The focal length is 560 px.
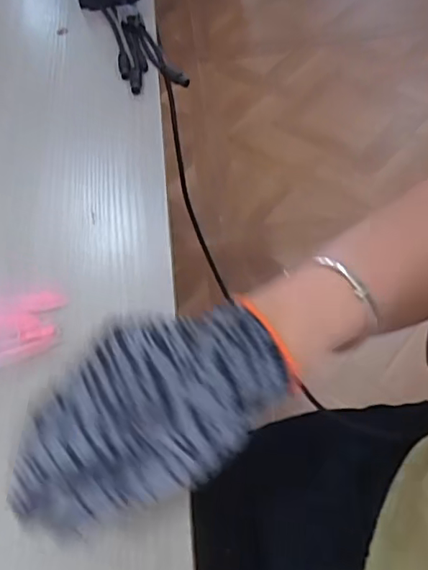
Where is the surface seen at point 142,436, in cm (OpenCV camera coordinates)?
(-3.1, 6.5, 23.8)

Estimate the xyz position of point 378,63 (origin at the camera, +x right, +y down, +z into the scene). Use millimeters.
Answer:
(470, -637, 1620)

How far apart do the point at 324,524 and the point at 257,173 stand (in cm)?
101.8

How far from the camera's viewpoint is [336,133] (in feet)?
4.925

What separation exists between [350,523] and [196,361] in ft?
1.108

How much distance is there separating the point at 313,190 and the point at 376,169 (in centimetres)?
18.2

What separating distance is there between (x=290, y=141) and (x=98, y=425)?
1341 millimetres

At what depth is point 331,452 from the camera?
20.16 inches

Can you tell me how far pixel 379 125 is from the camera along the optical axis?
1.509 meters

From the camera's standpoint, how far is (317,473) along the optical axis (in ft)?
1.689

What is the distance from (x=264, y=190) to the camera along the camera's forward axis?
1.381m

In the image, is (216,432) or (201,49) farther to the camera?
(201,49)

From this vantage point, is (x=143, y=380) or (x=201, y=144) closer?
(x=143, y=380)

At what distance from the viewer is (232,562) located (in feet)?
1.666

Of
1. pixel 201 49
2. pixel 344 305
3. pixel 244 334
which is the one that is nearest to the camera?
pixel 244 334

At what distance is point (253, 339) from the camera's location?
0.267 metres

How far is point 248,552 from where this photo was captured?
1.675 feet

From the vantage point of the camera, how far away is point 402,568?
1.017 ft

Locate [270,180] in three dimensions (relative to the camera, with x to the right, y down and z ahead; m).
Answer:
(0.139, -0.262, 1.396)

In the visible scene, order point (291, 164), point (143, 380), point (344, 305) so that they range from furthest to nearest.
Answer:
point (291, 164)
point (344, 305)
point (143, 380)

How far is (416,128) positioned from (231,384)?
1.419m

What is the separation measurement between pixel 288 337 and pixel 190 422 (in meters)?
0.077

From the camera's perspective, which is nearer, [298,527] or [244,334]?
[244,334]
